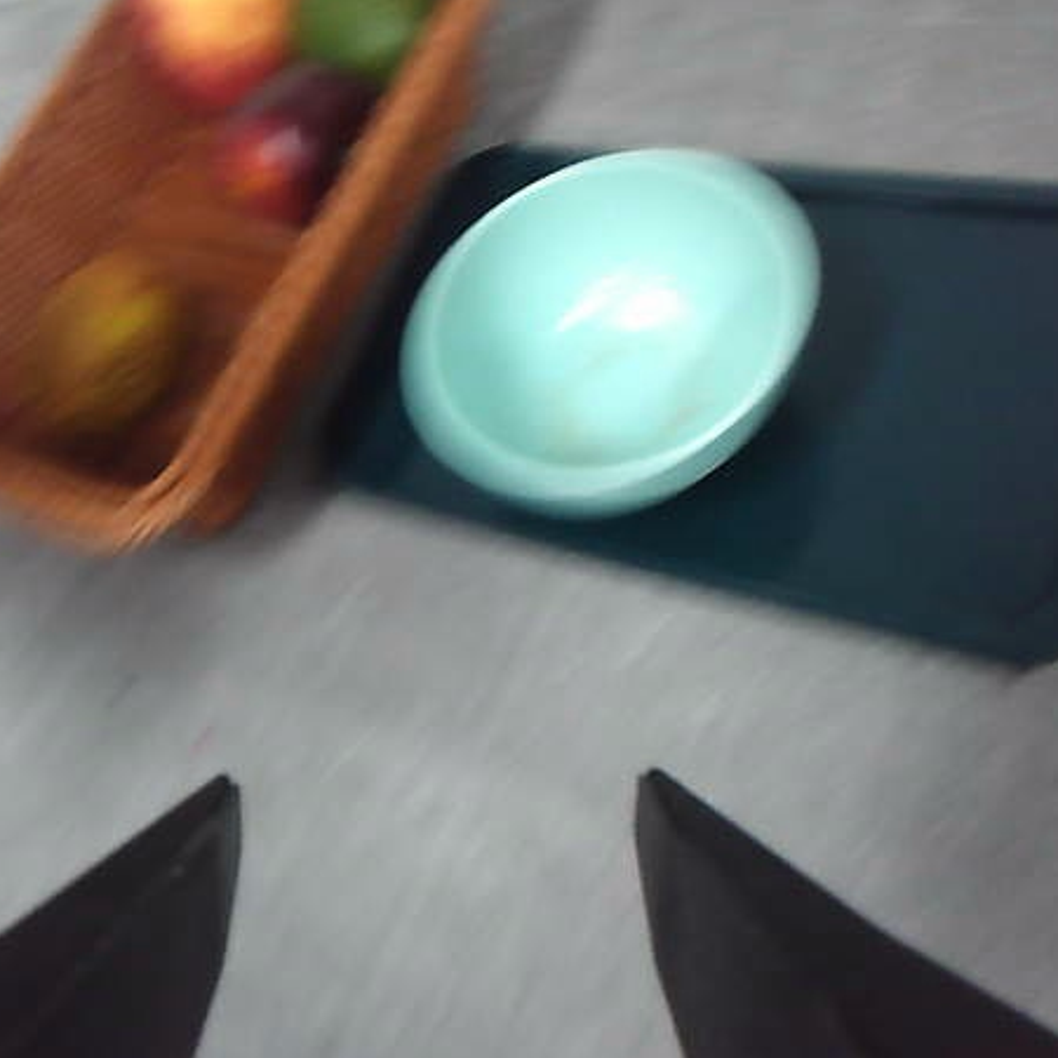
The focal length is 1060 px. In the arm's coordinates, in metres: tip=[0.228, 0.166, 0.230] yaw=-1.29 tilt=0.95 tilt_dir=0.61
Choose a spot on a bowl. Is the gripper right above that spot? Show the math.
Bowl: pixel (612, 320)
Where the gripper would land: (740, 1005)
Error right in the picture ≈ -0.011 m
Error up in the picture ≈ 0.225 m
Picture right, in the arm's axes = (cos(yaw), sin(yaw)) = (cos(-1.29), sin(-1.29)) = (0.277, -0.961)
Picture up, in the arm's axes = (-sin(yaw), cos(yaw)) = (0.961, 0.277)
Move = error right × picture right + error up × picture up = -0.011 × (0.277, -0.961) + 0.225 × (0.961, 0.277) = (0.213, 0.073) m
Target = tip + move = (0.228, 0.166) + (0.213, 0.073) = (0.441, 0.239) m
Length of the move = √(0.213² + 0.073²) = 0.225 m
Lined up (within 0.02 m)? 0.225 ≥ 0.02, so no
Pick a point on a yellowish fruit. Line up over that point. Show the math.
Yellowish fruit: pixel (111, 344)
Where the gripper would land: (740, 1005)
Error right in the picture ≈ -0.204 m
Error up in the picture ≈ 0.244 m
Picture right, in the arm's axes = (cos(yaw), sin(yaw)) = (cos(-1.29), sin(-1.29)) = (0.277, -0.961)
Picture up, in the arm's axes = (-sin(yaw), cos(yaw)) = (0.961, 0.277)
Move = error right × picture right + error up × picture up = -0.204 × (0.277, -0.961) + 0.244 × (0.961, 0.277) = (0.178, 0.264) m
Target = tip + move = (0.228, 0.166) + (0.178, 0.264) = (0.406, 0.430) m
Length of the move = √(0.178² + 0.264²) = 0.318 m
Already lined up (within 0.02 m)? 0.318 ≥ 0.02, so no
